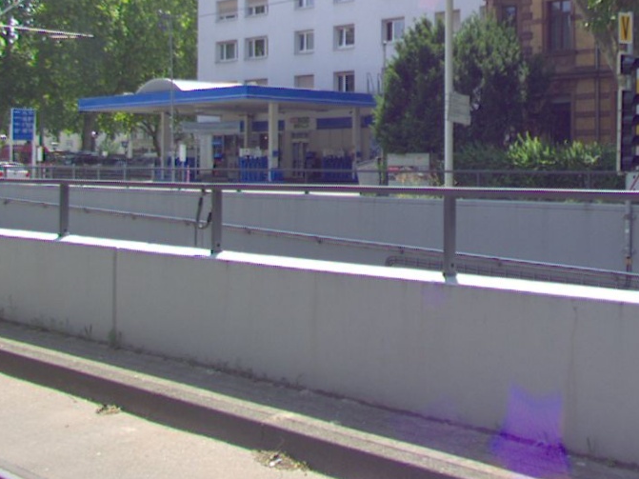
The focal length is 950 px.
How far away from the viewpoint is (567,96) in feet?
117

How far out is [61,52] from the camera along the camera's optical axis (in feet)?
238

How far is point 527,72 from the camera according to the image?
32.0 metres

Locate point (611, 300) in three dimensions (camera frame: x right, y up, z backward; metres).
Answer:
(4.03, -0.82, -12.84)

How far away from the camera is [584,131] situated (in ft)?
115

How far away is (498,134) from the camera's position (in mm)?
31773

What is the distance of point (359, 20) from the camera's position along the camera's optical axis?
56165mm

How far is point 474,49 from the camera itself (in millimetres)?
32346

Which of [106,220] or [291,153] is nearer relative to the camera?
[106,220]

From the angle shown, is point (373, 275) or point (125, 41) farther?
point (125, 41)

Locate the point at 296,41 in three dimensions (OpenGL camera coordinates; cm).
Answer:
(-142, 1242, -6080)

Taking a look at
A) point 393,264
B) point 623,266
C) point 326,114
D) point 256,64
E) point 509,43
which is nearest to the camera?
point 623,266

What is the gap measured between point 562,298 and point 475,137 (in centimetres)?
1942

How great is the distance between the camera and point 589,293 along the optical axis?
13.1 metres

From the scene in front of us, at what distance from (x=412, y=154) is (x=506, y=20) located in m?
5.93

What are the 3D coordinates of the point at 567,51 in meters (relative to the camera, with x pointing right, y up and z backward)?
(9.51, 6.96, -35.24)

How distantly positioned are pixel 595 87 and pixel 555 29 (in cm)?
327

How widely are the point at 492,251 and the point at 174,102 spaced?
38834mm

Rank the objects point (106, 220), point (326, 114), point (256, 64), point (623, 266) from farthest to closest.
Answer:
point (256, 64), point (326, 114), point (106, 220), point (623, 266)

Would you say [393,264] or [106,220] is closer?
[393,264]

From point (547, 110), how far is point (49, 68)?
50.8m

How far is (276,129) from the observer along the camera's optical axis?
2042 inches

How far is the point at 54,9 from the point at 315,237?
56.4 meters
